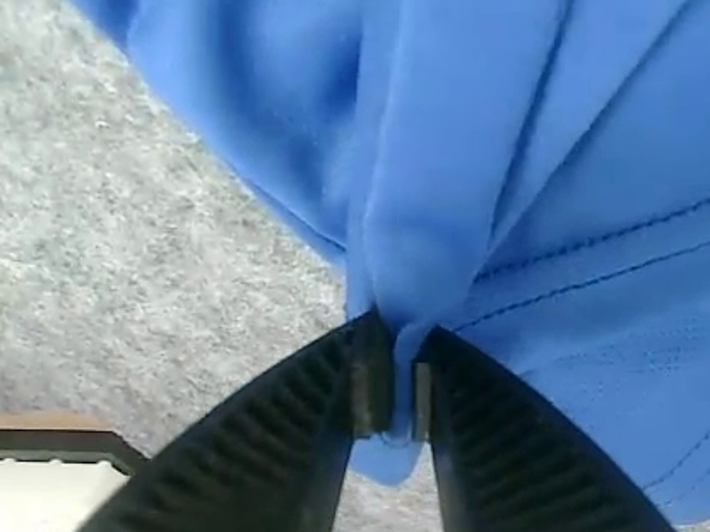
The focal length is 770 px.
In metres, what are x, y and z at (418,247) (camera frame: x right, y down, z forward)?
(0.010, -0.003, 0.123)

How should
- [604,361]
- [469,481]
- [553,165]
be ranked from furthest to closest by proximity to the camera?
[604,361]
[553,165]
[469,481]

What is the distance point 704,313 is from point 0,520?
19.5cm

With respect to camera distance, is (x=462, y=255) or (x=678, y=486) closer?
(x=462, y=255)

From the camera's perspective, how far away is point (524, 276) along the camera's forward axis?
0.137 m

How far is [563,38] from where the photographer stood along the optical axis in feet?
0.351

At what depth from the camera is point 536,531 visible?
86 millimetres

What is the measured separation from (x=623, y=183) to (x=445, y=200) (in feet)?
0.101

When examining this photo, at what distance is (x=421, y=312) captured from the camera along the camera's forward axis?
0.129m

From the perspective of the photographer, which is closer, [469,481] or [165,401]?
[469,481]

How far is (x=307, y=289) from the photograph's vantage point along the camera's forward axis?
0.166 meters

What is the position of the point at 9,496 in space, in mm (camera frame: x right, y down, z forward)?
(-93, 62, 227)

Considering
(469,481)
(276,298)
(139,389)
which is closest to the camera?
(469,481)

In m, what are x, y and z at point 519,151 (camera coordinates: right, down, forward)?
(0.026, -0.018, 0.119)

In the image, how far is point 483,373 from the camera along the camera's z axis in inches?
4.61

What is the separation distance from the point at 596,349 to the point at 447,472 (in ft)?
0.176

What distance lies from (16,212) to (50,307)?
2.8 centimetres

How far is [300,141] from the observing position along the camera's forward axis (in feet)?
0.449

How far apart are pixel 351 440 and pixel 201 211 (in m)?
0.062

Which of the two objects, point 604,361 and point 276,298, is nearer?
point 604,361

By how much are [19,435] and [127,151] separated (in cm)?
11.7

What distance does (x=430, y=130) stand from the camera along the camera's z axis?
0.114 m

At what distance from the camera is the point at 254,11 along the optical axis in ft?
0.405
